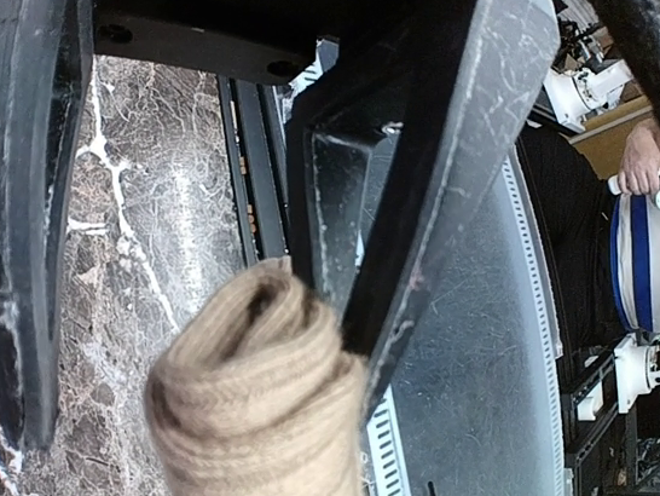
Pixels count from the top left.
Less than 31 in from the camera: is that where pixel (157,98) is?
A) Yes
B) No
A
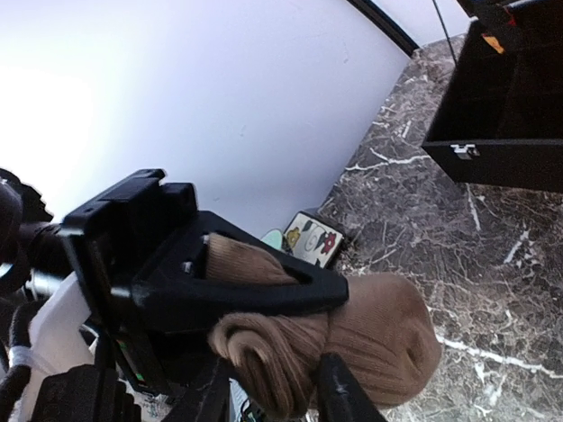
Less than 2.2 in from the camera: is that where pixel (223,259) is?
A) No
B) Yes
A
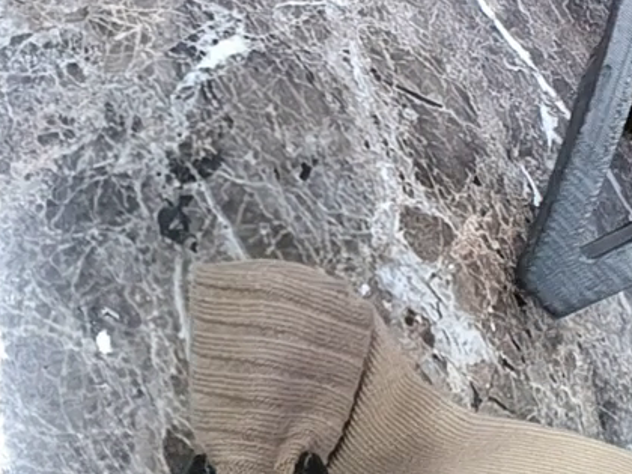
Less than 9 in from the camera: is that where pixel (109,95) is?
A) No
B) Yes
B
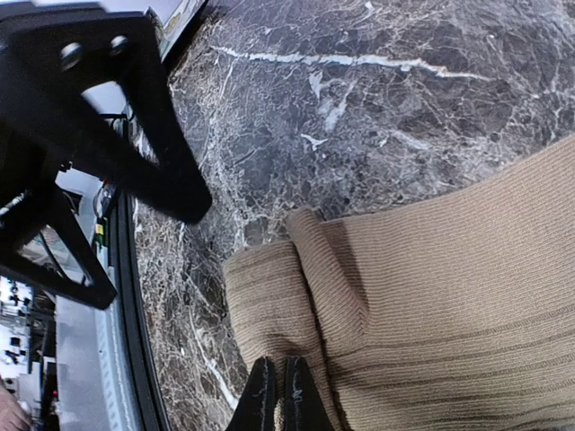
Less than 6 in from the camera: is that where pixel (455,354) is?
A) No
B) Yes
B
